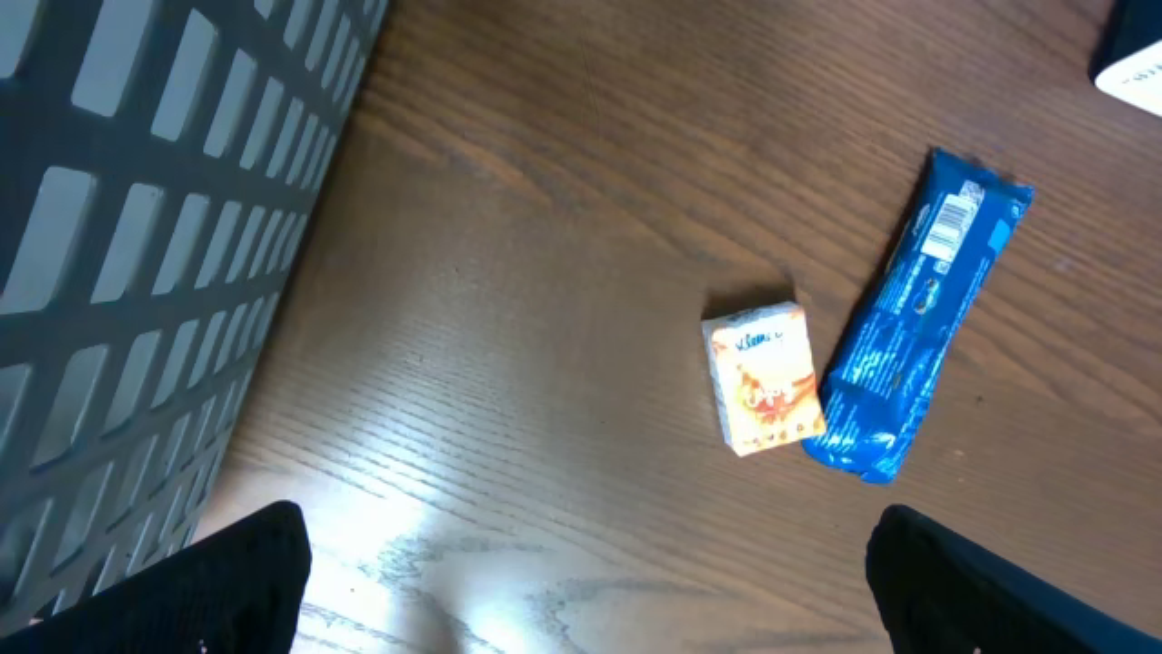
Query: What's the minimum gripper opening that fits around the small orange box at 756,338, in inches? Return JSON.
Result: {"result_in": 2.1}
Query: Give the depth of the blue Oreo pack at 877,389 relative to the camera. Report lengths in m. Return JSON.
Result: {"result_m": 0.330}
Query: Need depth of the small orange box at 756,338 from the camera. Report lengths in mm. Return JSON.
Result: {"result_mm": 312}
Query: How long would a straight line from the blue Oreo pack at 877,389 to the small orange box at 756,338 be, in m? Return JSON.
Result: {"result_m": 0.082}
